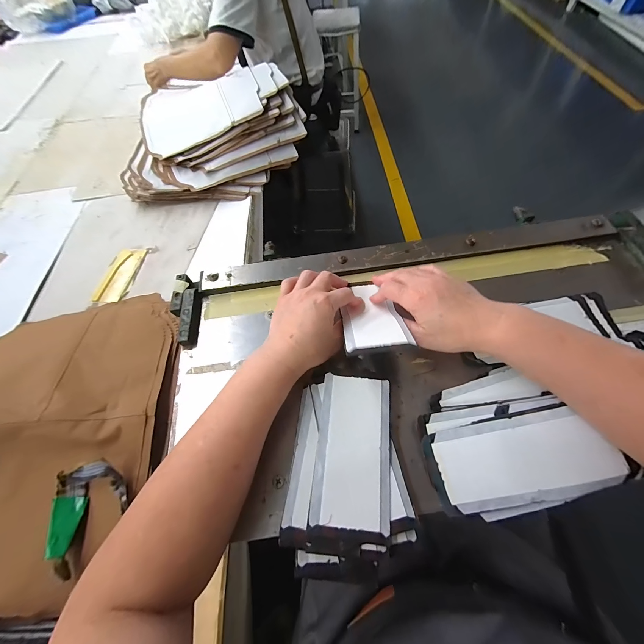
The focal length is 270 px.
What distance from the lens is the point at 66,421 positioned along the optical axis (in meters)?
0.37

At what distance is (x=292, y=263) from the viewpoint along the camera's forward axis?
393 millimetres

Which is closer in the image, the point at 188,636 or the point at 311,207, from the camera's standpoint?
the point at 188,636

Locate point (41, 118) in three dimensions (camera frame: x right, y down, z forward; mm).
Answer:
(-1059, -771, 1038)

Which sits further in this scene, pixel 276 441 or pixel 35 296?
pixel 35 296

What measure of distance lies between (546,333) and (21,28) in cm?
269.8

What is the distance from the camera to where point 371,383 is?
29.1 cm

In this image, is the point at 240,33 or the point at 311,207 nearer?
the point at 240,33

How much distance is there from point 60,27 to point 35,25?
111 mm

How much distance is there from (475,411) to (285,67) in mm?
1236

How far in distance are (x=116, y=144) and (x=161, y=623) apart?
1316 millimetres

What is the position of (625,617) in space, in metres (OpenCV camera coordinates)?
(0.360, 0.351, 0.326)

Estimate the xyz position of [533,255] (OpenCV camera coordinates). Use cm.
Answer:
(29.9, -9.4, 38.7)

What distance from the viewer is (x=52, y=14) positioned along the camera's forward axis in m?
1.52

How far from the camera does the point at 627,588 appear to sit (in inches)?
13.16

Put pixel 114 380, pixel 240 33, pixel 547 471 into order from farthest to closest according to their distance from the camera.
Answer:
1. pixel 240 33
2. pixel 114 380
3. pixel 547 471

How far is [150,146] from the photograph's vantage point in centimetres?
70.7

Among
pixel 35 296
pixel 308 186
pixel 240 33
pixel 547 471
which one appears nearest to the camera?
pixel 547 471

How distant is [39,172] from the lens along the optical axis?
861mm

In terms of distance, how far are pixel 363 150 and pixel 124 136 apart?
169.4 cm

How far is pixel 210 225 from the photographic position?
640 mm

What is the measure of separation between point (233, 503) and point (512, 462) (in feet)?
0.81

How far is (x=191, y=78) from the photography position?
87.7 centimetres
